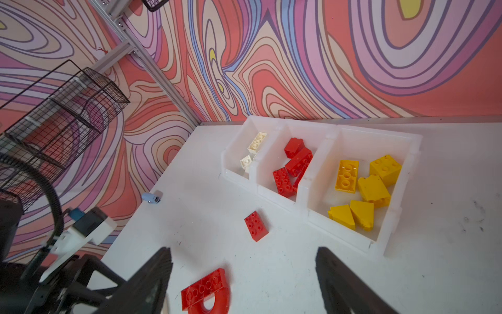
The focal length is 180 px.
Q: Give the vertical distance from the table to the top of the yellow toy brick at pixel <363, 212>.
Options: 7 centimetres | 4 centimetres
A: 4 centimetres
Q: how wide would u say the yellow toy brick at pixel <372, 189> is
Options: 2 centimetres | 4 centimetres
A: 4 centimetres
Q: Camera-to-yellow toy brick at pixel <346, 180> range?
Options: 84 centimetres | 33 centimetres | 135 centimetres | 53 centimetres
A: 33 centimetres
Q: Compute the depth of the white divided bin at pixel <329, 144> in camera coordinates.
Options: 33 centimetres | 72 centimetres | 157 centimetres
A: 33 centimetres
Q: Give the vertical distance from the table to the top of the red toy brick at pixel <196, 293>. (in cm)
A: 2 centimetres.
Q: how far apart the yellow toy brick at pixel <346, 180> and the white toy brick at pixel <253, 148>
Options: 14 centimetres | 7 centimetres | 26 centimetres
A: 26 centimetres
